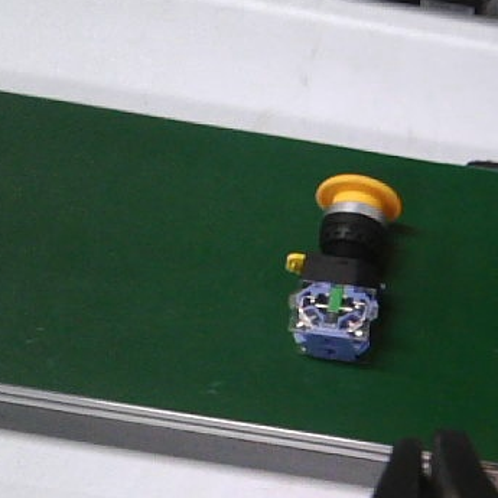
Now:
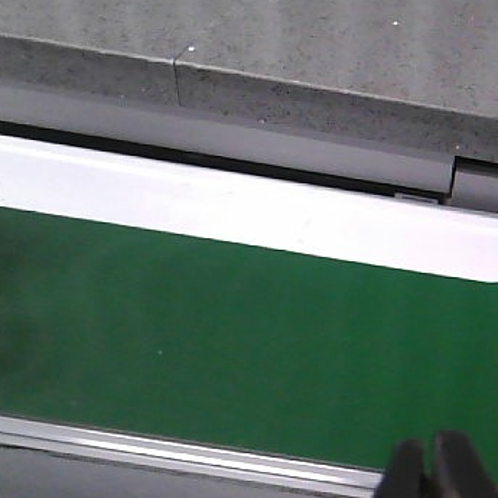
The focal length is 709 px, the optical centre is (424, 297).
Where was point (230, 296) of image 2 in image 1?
[212, 208]
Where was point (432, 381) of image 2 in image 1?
[449, 322]
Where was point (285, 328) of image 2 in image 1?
[277, 252]
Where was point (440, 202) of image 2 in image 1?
[477, 11]
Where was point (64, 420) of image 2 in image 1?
[35, 386]
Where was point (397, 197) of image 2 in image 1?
[423, 5]
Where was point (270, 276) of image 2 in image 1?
[259, 175]
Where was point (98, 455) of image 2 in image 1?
[80, 419]
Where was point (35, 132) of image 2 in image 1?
out of view
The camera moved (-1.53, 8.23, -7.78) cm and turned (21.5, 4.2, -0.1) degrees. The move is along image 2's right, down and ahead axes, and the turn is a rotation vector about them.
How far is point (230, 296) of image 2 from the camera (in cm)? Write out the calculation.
Match in image 1: (212, 208)
Lens distortion: small
With the camera's turn undone = (212, 208) rotated by (-21.5, -4.2, 0.1) degrees = (147, 479)
Parallax in y = 479 - 296 = 183 px
Pixels from centre = 479 - 297 = 182 px
Depth = (focal length * move down - pixels from centre * move ahead) / parallax = (709 * 8.23 - 182 * (-7.78)) / 183 = (5835.07 - (-1415.96)) / 183 = 7251.03 / 183 = 39.6 cm
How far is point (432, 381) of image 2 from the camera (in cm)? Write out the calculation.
Match in image 1: (449, 322)
Lens distortion: small
With the camera's turn undone = (449, 322) rotated by (-21.5, -4.2, 0.1) degrees = (396, 606)
Parallax in y = 606 - 381 = 225 px
Pixels from centre = 606 - 297 = 309 px
Depth = (focal length * move down - pixels from centre * move ahead) / parallax = (709 * 8.23 - 309 * (-7.78)) / 225 = (5835.07 - (-2404.02)) / 225 = 8239.09 / 225 = 36.6 cm
